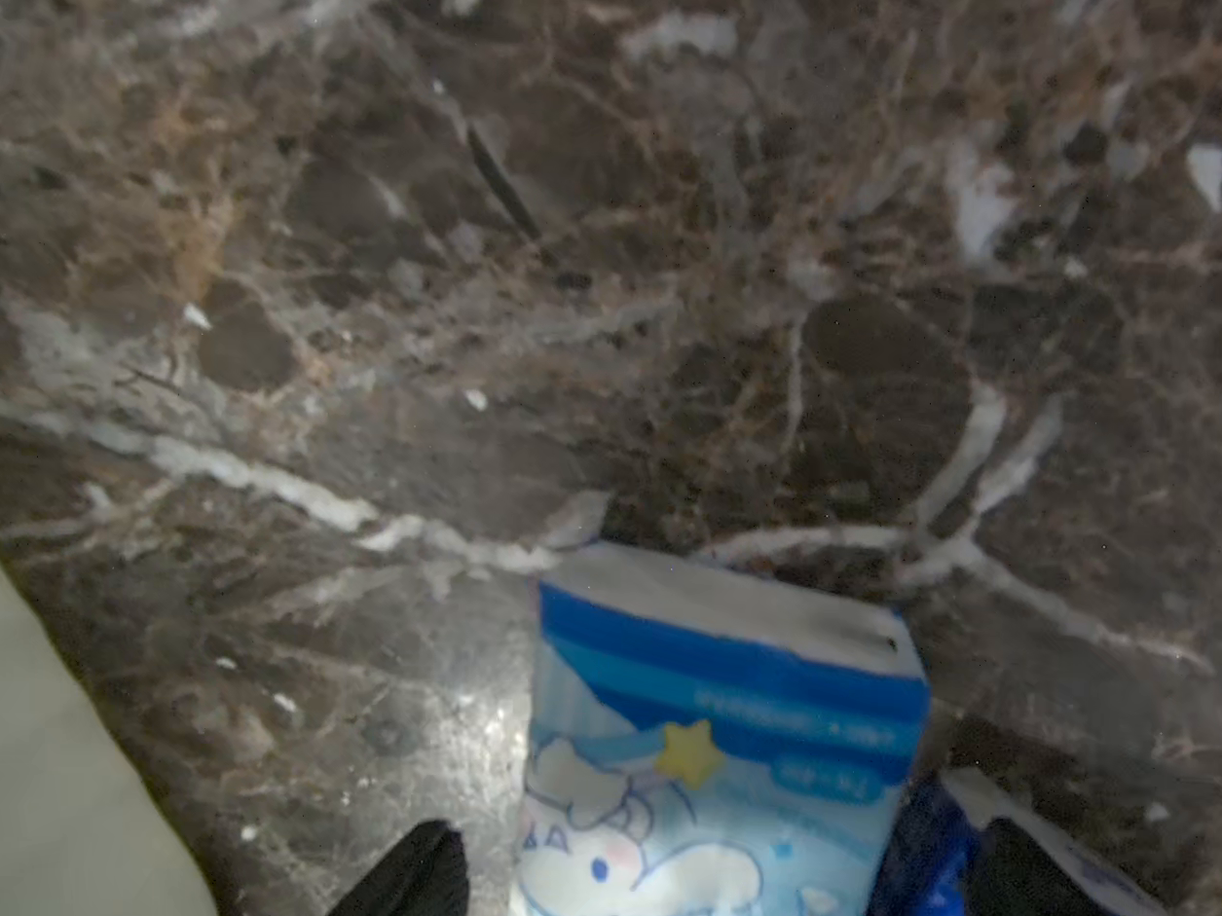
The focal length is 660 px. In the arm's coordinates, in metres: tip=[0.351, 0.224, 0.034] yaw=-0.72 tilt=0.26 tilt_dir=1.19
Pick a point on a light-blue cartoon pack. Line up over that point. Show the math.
Light-blue cartoon pack: pixel (709, 780)
Going straight down, the gripper lands at: (709, 846)
Error right in the image ≈ 0.000 m
Error up in the image ≈ 0.013 m
Image right, in the arm's axes = (cos(yaw), sin(yaw)) = (cos(-0.72), sin(-0.72)) = (0.752, -0.659)
Image up, in the arm's axes = (-sin(yaw), cos(yaw)) = (0.659, 0.752)
Move = error right × image right + error up × image up = 0.000 × (0.752, -0.659) + 0.013 × (0.659, 0.752) = (0.009, 0.010) m
New position = tip + move = (0.351, 0.224) + (0.009, 0.010) = (0.360, 0.234) m
Length of the move = √(0.009² + 0.010²) = 0.013 m
Lined up before moving (within 0.02 m)? 0.013 < 0.02, so yes
